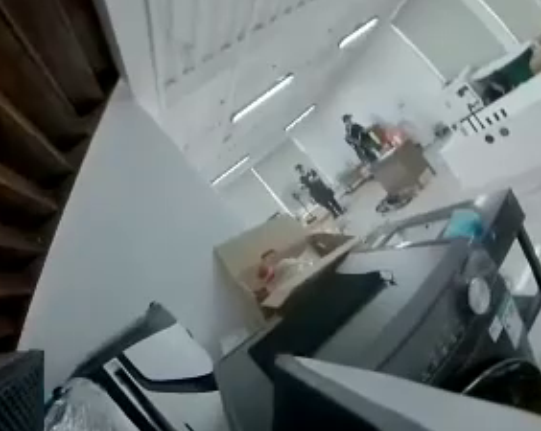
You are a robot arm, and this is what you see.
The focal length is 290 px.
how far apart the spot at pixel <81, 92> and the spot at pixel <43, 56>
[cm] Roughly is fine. Straight line: 42 cm.
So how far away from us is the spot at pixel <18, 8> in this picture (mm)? I'd say 713 mm.
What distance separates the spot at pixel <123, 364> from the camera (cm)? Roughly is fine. The camera is 103 cm from the spot at pixel <123, 364>.
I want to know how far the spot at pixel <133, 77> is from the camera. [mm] Estimated at 1679 mm.
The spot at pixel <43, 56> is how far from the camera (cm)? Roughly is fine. Estimated at 100 cm.
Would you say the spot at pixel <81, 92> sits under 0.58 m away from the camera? Nope
